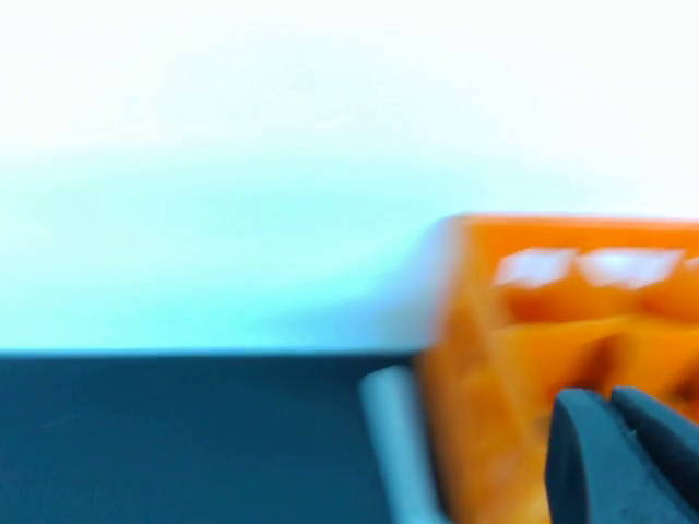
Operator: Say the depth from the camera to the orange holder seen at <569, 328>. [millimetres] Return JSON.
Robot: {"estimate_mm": 348}
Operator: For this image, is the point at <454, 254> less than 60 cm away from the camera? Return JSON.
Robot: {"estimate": true}
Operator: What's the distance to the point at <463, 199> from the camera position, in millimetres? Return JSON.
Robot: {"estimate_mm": 370}
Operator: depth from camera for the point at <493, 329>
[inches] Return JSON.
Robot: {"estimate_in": 13.5}
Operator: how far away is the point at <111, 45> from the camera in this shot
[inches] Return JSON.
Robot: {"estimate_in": 11.3}
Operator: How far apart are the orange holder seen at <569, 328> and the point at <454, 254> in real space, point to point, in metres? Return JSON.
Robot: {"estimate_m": 0.085}
